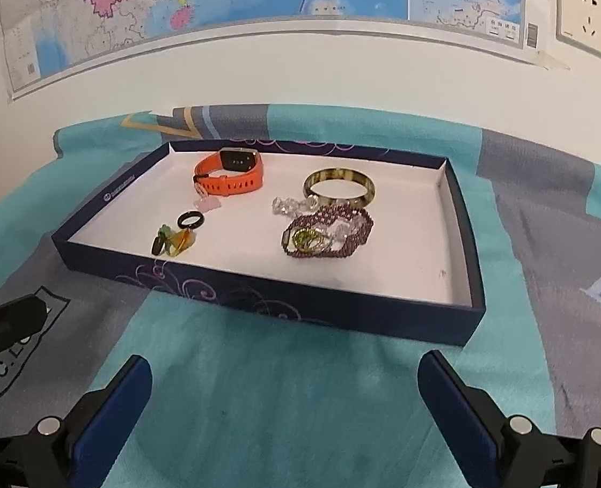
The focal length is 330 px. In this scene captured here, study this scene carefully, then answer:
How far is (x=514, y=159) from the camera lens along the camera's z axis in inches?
12.48

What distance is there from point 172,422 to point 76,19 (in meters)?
0.591

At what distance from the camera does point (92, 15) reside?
0.343 metres

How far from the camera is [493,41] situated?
26.6 cm

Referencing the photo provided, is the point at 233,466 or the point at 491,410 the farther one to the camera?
the point at 233,466

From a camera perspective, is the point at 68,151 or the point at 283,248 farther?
the point at 68,151

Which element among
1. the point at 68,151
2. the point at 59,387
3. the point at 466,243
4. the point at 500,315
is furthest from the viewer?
the point at 68,151

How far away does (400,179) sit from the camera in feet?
0.985

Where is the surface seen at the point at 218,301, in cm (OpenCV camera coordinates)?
(-4.8, 3.3, 18.7)

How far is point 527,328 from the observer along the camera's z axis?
0.540 feet

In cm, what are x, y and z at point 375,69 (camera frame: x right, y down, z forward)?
(8.7, -19.9, 33.1)

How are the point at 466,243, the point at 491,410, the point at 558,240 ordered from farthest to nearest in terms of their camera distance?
the point at 558,240 → the point at 466,243 → the point at 491,410

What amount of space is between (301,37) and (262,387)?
1.180 ft

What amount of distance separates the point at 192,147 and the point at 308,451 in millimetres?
320

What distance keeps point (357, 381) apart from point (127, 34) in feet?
1.683

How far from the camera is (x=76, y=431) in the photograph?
57 mm

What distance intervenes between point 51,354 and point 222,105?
35.2 cm

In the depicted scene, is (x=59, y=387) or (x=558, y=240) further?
(x=558, y=240)

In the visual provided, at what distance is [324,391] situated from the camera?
0.481ft

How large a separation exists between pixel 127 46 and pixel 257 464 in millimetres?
521

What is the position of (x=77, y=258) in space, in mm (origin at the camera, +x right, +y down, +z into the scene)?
(-167, 8, 206)

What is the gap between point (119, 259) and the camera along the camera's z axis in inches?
7.46

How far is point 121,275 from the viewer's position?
0.202 m
